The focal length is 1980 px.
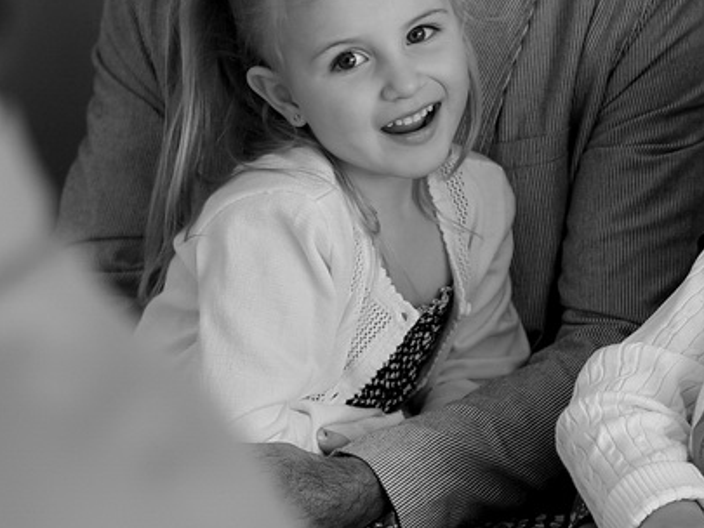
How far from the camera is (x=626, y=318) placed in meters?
2.34

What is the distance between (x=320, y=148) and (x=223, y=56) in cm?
16

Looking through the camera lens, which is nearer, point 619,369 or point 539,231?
point 619,369

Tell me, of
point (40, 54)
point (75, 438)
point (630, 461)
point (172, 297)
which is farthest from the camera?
point (40, 54)

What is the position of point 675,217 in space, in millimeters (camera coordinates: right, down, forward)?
(390, -55, 2374)

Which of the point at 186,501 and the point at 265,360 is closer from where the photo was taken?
the point at 186,501

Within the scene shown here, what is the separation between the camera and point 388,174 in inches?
89.9

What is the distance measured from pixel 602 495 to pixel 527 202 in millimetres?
574

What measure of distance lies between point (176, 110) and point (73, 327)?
1676 millimetres

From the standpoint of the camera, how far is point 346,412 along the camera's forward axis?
2277 millimetres

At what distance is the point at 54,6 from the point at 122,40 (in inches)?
16.1

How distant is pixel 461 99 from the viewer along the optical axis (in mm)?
2232

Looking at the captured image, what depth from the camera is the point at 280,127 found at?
7.65 ft

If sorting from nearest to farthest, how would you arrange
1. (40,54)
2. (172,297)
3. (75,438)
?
1. (75,438)
2. (172,297)
3. (40,54)

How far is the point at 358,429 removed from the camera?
225cm

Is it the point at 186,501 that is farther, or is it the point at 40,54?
the point at 40,54

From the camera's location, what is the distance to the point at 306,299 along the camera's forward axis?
2.18m

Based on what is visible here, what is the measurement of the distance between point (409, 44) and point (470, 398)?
0.41m

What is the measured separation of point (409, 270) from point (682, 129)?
386 mm

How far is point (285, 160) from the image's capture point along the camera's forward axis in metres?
2.27

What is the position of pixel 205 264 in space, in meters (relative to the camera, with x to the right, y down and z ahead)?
(-0.16, 0.00, 2.21)

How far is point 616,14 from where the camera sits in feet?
7.87

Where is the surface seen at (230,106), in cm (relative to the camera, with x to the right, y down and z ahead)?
(-14, -19, 234)
